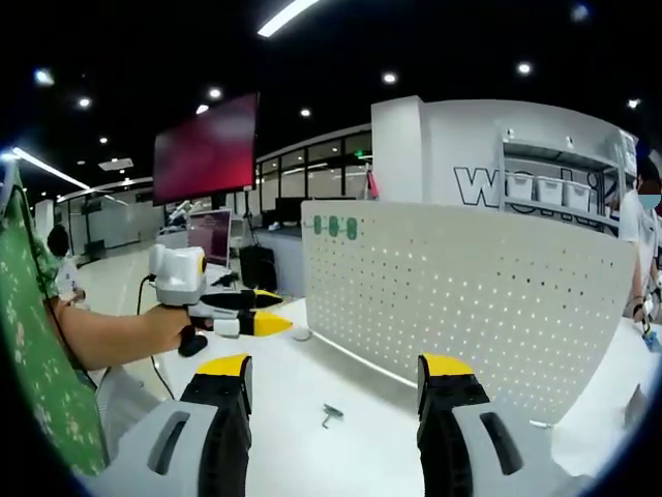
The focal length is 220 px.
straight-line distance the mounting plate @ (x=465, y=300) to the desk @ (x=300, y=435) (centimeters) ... 36.0
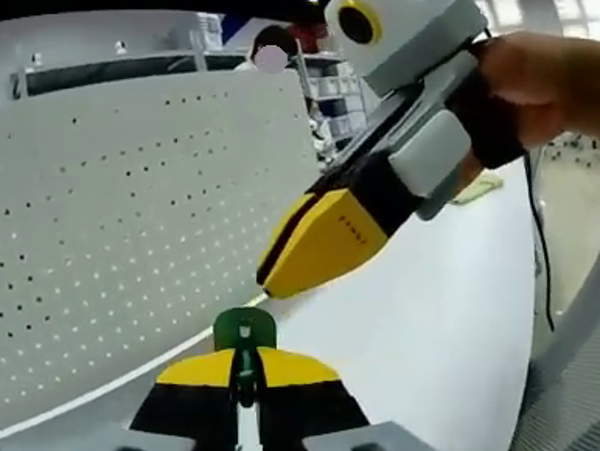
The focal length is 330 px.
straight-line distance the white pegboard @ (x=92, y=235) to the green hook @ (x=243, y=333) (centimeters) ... 28.8
